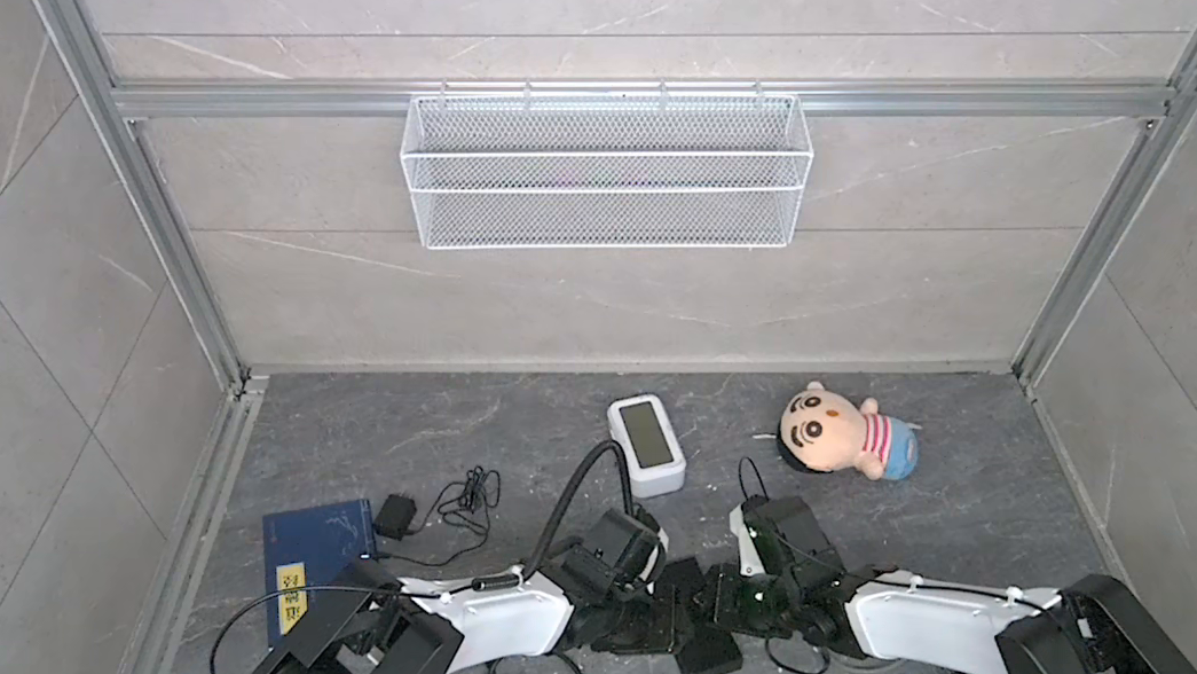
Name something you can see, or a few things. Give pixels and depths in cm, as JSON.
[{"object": "white wire mesh basket", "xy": [470, 182], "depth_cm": 90.4}, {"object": "cartoon boy plush doll", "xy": [819, 430], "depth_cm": 105.7}, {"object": "black adapter with thin cord", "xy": [469, 504], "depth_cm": 107.3}]
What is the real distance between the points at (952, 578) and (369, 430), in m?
0.787
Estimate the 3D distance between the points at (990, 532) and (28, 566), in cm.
109.0
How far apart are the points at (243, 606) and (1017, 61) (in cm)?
108.1
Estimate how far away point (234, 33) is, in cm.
90.4
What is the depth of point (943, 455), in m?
1.141
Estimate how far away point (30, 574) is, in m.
0.827
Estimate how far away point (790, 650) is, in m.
0.945
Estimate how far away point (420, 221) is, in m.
0.936
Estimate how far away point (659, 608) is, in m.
0.856
